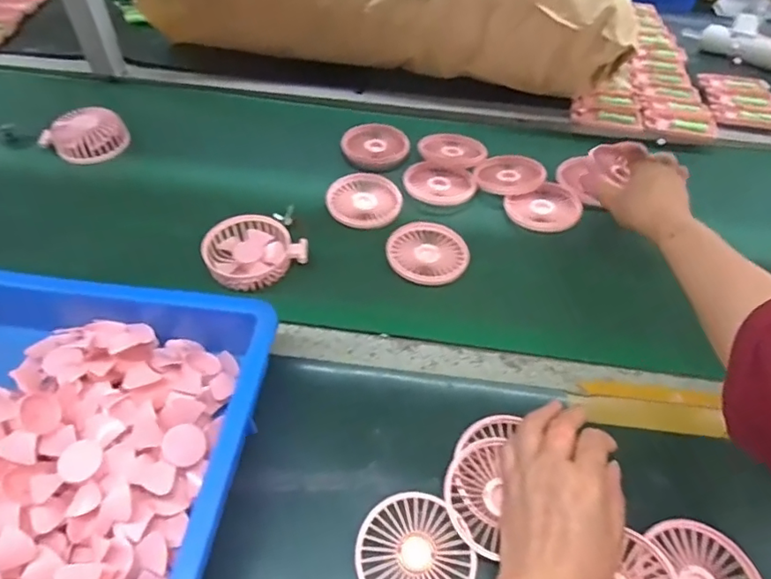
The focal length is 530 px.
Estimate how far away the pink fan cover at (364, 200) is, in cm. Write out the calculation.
Opposite edges: (324, 200), (403, 200)
Actual span ≈ 9.7 cm
Span in pixels = 403 - 324 = 79 px
Depth = focal length × actual span / span in pixels = 530 × 9.7 / 79 = 65.1 cm
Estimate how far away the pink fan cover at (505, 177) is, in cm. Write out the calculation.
Opposite edges: (473, 177), (546, 172)
Actual span ≈ 9.4 cm
Span in pixels = √((546 - 473)² + (177 - 172)²) = 73 px
Depth = focal length × actual span / span in pixels = 530 × 9.4 / 73 = 68.2 cm
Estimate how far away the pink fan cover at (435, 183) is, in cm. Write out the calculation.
Opposite edges: (402, 177), (475, 193)
Actual span ≈ 9.5 cm
Span in pixels = √((475 - 402)² + (193 - 177)²) = 75 px
Depth = focal length × actual span / span in pixels = 530 × 9.5 / 75 = 67.1 cm
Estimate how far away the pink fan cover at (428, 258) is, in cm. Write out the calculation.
Opposite edges: (385, 254), (470, 255)
Actual span ≈ 9.5 cm
Span in pixels = √((470 - 385)² + (255 - 254)²) = 85 px
Depth = focal length × actual span / span in pixels = 530 × 9.5 / 85 = 59.2 cm
